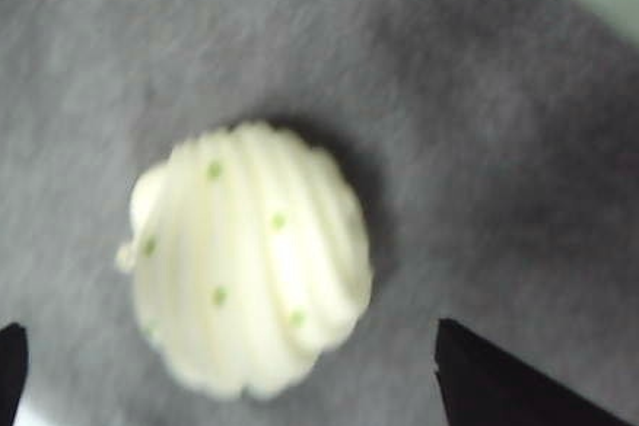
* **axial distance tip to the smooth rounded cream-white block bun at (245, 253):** 0.017 m
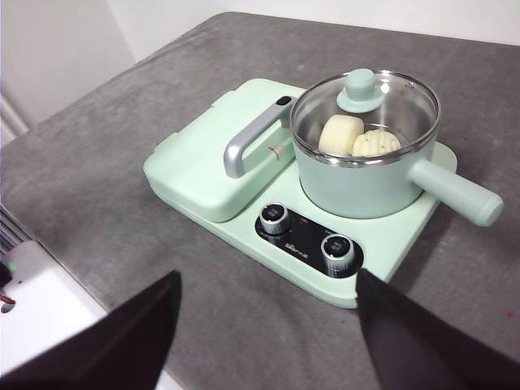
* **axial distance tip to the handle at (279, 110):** 0.372 m
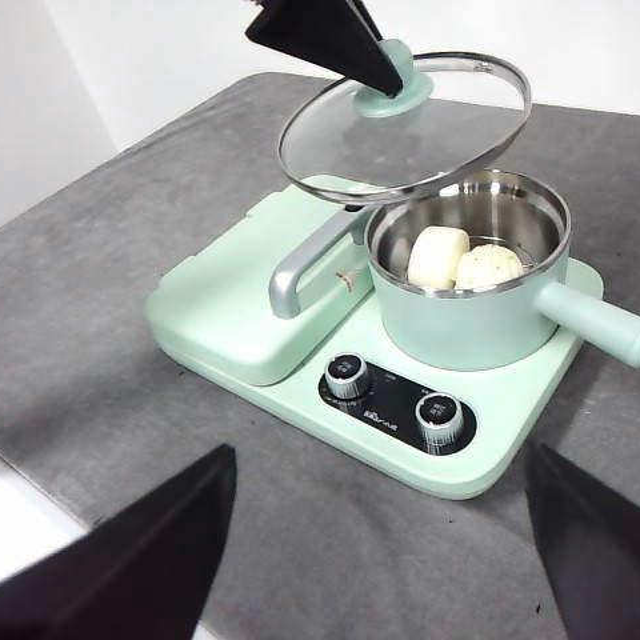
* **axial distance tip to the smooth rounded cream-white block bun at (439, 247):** 0.357 m
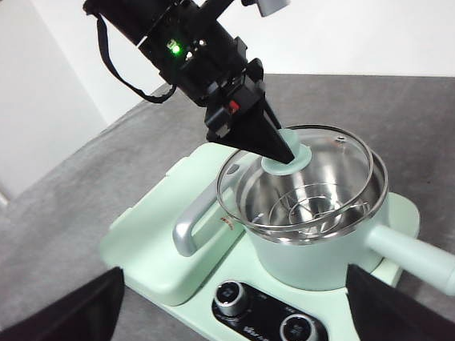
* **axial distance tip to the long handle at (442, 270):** 0.138 m
